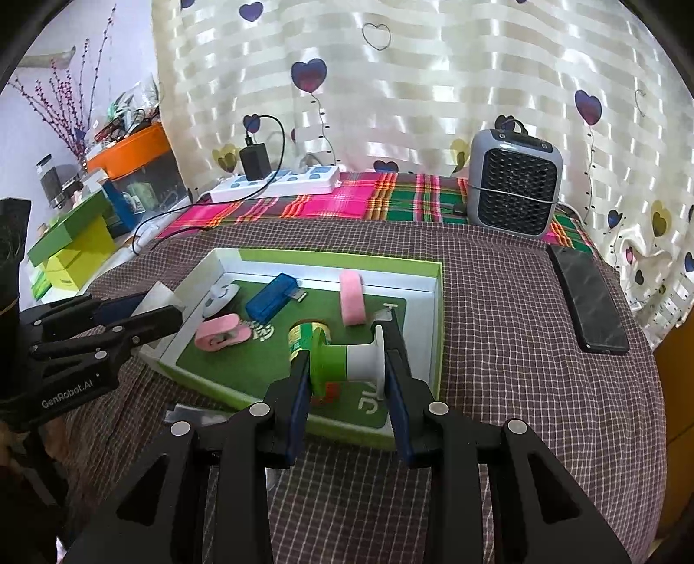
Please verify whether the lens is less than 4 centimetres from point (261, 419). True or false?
false
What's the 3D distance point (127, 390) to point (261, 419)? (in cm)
~22.5 centimetres
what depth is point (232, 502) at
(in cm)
~4.2 centimetres
